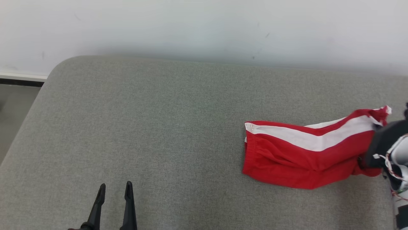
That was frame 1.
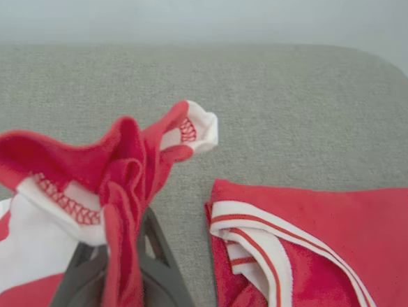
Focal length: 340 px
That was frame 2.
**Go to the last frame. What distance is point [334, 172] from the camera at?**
293 mm

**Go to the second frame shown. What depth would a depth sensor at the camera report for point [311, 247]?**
202 mm

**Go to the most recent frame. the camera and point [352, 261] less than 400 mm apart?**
yes

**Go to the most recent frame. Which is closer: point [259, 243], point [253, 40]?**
point [259, 243]

